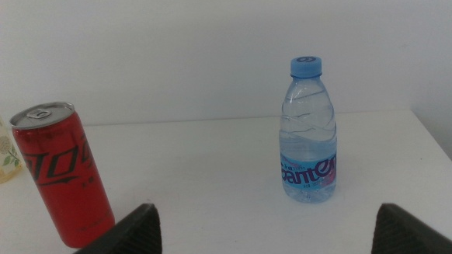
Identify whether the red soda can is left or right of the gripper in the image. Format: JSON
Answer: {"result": "left"}
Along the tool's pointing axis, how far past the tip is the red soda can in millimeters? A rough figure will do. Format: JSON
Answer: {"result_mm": 193}
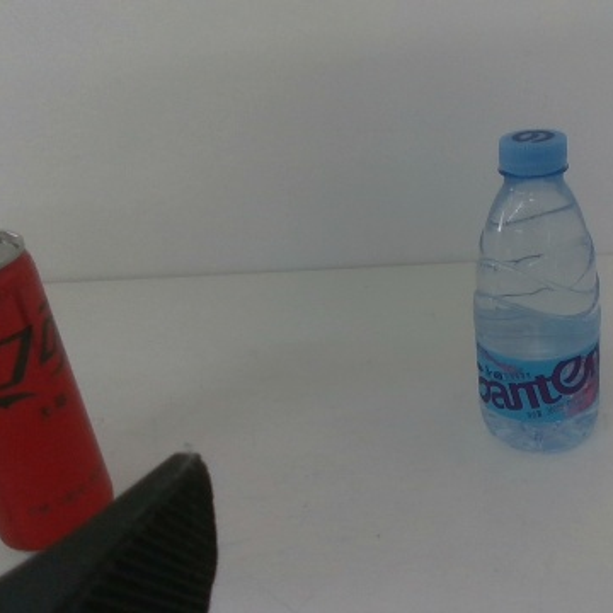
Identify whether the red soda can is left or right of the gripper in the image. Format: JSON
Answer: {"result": "left"}
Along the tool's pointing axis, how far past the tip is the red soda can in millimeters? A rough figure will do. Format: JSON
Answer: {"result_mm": 193}
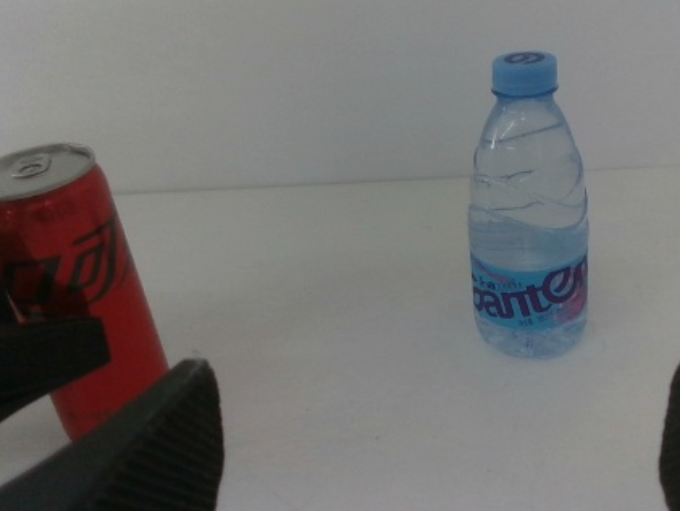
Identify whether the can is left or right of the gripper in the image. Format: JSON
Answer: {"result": "left"}
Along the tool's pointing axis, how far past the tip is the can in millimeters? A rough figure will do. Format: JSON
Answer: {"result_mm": 162}
